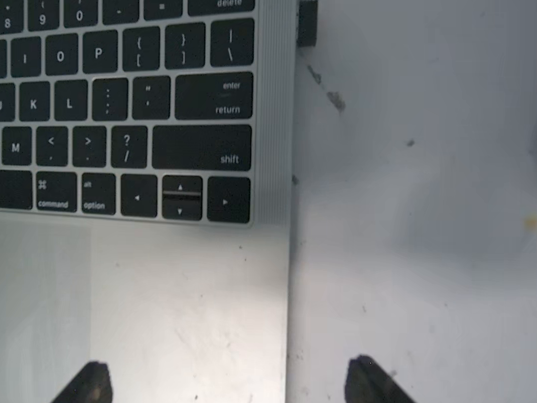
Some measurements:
Point to the laptop.
Answer:
column 186, row 311
